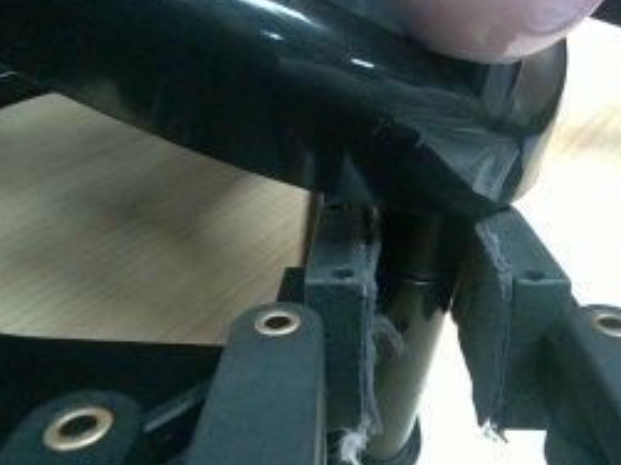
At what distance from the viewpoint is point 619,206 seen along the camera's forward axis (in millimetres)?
243

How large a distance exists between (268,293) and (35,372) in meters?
0.072

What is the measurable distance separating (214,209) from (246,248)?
1.09 inches

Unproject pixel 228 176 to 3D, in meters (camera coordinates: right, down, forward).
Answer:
(-0.035, -0.025, 0.243)

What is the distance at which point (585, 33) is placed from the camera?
430 millimetres

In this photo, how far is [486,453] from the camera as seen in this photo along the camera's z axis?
14.9 centimetres

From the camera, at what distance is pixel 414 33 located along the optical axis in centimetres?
7.7

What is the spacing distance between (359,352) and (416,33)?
0.158 feet

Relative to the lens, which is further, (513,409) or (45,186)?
(45,186)

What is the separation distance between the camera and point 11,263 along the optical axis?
0.197m

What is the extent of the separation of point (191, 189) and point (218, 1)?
0.165 metres

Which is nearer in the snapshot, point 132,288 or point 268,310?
point 268,310

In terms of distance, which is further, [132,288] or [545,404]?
[132,288]

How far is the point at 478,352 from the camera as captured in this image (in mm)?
87

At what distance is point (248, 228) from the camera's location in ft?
0.711

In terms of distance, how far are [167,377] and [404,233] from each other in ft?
0.290

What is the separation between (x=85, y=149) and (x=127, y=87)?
187 mm

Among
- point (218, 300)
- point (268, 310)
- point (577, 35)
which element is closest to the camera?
point (268, 310)

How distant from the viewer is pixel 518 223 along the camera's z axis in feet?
0.289

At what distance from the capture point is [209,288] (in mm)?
191

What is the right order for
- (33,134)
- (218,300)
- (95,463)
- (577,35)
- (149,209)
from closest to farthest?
(95,463) → (218,300) → (149,209) → (33,134) → (577,35)

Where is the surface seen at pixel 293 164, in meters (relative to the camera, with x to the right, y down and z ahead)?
(-0.002, -0.010, 0.076)

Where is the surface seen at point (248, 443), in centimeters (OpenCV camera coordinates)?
(-0.6, 2.1, 5.5)
